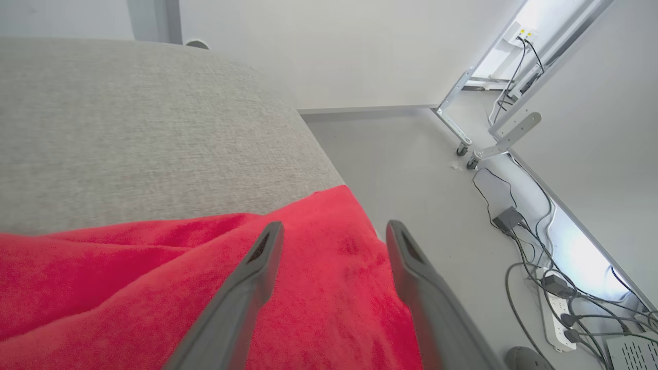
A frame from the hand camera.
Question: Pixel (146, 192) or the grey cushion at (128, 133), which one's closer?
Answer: Pixel (146, 192), by the look of it.

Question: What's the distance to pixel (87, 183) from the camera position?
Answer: 0.158 m.

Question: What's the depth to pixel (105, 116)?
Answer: It's about 0.198 m away.

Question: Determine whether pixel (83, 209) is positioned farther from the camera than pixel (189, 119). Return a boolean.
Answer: false

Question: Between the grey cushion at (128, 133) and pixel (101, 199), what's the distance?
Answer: roughly 0.066 m

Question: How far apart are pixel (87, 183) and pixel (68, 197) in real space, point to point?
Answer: That's roughly 0.013 m.

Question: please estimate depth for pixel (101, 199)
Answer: Estimated at 0.154 m.

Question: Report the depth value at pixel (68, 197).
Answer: 0.149 m.

